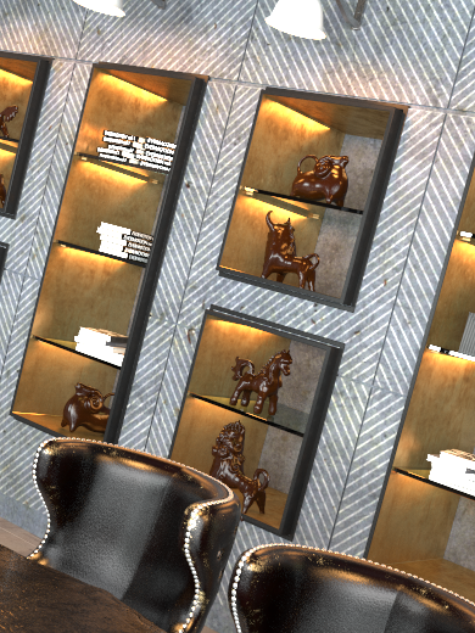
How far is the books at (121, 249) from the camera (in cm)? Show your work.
Opposite edges: (98, 250), (149, 252)
Physical span ~ 25.0 cm
Span in pixels = sqrt((149 - 98)**2 + (252 - 250)**2) = 51 px
Focal length ~ 1080 px
Distance = focal length * physical span / span in pixels = 1080 * 25.0 / 51 = 529.4 cm
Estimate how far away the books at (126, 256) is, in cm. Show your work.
Opposite edges: (98, 253), (149, 256)
Physical span ~ 24.9 cm
Span in pixels = sqrt((149 - 98)**2 + (256 - 253)**2) = 51 px
Distance = focal length * physical span / span in pixels = 1080 * 24.9 / 51 = 527.3 cm
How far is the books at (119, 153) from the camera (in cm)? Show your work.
Opposite edges: (97, 150), (136, 156)
Physical span ~ 19.9 cm
Span in pixels = sqrt((136 - 97)**2 + (156 - 150)**2) = 39 px
Distance = focal length * physical span / span in pixels = 1080 * 19.9 / 39 = 551.1 cm
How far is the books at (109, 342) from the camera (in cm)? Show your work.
Opposite edges: (79, 334), (126, 344)
Physical span ~ 24.0 cm
Span in pixels = sqrt((126 - 79)**2 + (344 - 334)**2) = 48 px
Distance = focal length * physical span / span in pixels = 1080 * 24.0 / 48 = 540.0 cm
